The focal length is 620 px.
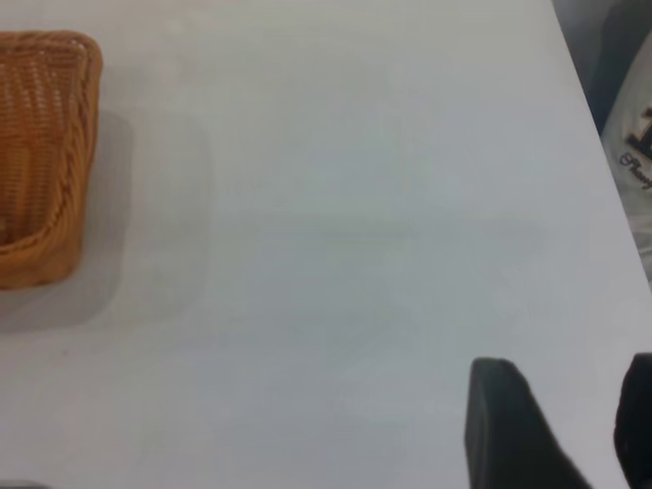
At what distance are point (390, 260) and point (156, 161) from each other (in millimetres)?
213

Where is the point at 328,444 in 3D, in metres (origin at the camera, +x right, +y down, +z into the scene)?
(0.005, 0.129, 0.409)

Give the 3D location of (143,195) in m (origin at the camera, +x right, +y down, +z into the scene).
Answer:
(-0.144, -0.044, 0.503)

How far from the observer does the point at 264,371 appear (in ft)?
1.418

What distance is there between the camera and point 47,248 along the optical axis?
37.4cm

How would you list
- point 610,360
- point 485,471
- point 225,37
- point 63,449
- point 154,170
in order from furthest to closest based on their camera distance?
1. point 225,37
2. point 154,170
3. point 610,360
4. point 63,449
5. point 485,471

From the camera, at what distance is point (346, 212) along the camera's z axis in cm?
50.4

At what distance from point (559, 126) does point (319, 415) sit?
34.3cm

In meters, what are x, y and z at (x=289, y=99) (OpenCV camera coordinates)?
(-0.028, -0.137, 0.566)

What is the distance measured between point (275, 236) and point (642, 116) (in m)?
0.478

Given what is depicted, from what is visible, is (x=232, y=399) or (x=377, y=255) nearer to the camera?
(x=232, y=399)

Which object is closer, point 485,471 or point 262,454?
point 485,471

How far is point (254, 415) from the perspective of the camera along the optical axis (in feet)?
1.367

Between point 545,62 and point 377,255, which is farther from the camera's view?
point 545,62

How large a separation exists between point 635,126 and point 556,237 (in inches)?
12.00

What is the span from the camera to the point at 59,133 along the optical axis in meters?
0.514

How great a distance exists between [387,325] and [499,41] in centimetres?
33.4

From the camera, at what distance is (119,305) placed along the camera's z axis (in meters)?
0.453

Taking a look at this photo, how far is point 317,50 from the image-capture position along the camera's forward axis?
60.0 cm

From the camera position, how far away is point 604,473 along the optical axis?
41.0cm

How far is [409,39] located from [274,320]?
12.92 inches

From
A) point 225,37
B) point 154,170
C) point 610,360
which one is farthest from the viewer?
point 225,37

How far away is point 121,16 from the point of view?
0.610 m
